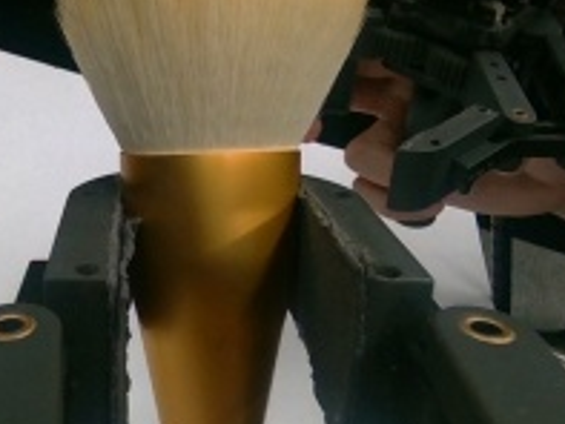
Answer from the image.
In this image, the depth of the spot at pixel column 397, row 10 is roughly 0.27 m.
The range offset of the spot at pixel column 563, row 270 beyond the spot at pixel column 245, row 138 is 1.59 m.
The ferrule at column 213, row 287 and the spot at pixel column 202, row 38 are 0.03 m apart.
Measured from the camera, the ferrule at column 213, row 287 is 0.09 m away.
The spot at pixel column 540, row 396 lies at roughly 0.06 m from the camera.
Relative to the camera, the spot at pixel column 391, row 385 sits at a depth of 0.07 m.
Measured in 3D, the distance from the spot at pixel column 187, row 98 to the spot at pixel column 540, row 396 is 0.05 m.
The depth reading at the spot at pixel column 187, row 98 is 0.08 m.
